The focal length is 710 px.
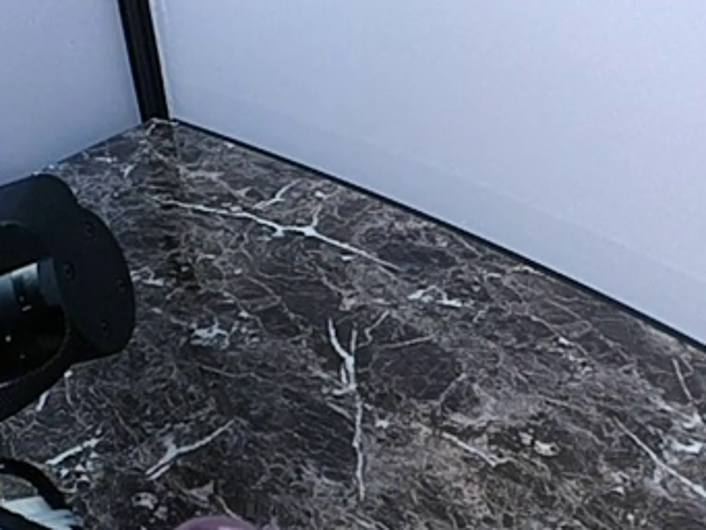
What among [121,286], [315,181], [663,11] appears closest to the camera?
[121,286]

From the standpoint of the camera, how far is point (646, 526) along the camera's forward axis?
391mm

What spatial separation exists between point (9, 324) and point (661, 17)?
1.550 ft

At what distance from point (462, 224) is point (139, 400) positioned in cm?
35.9

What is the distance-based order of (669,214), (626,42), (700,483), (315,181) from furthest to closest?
(315,181)
(669,214)
(626,42)
(700,483)

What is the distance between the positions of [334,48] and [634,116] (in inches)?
12.33

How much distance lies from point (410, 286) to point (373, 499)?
217 millimetres

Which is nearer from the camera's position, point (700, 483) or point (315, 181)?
point (700, 483)

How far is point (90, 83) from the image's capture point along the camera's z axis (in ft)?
2.845

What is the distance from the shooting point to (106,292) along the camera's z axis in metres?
0.247

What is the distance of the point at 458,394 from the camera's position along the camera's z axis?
1.590ft

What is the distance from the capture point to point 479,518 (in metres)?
0.400

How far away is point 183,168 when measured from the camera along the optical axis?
30.57 inches

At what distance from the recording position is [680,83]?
1.589ft

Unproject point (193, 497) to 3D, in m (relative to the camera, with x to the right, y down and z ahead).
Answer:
(-0.095, 0.142, 0.409)

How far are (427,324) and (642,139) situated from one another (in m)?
0.225

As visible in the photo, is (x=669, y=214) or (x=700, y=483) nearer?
(x=700, y=483)

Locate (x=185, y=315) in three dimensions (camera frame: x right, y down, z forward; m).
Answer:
(-0.134, 0.040, 0.557)

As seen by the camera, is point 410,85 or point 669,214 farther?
point 410,85

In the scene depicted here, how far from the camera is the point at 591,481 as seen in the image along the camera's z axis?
1.379 ft

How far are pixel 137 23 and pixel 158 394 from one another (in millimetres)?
585

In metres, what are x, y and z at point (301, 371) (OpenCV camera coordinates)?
(-0.037, 0.076, 0.502)

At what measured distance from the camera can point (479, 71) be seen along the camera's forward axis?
60.2 centimetres
